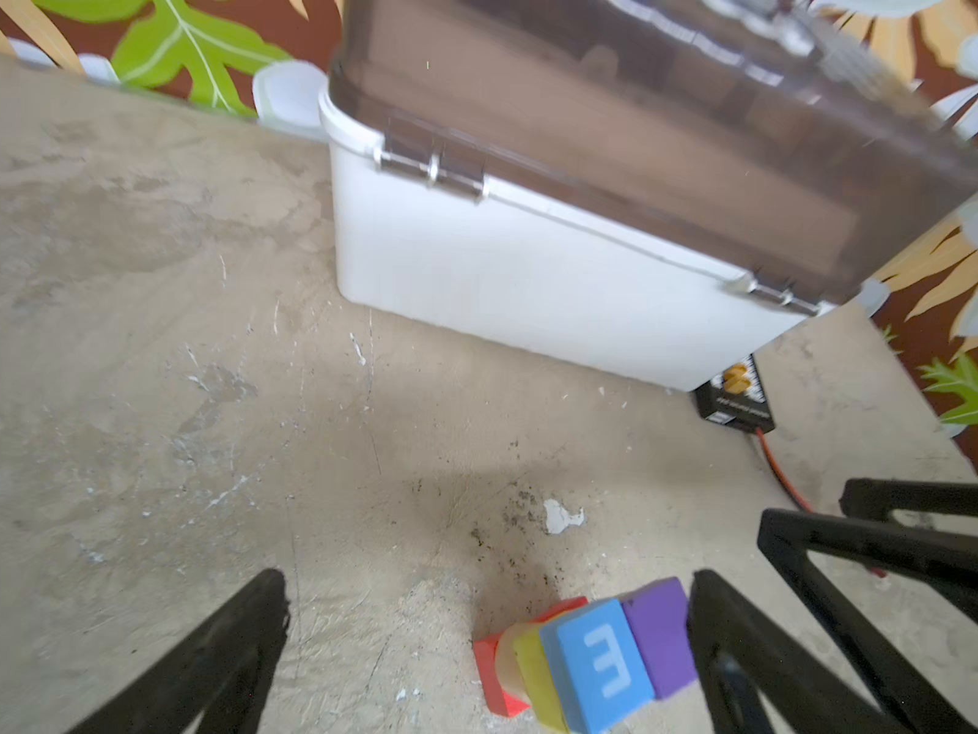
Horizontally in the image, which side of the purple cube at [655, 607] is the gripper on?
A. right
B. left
B. left
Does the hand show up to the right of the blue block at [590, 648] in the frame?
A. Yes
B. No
B. No
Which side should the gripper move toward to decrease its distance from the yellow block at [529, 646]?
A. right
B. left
A. right
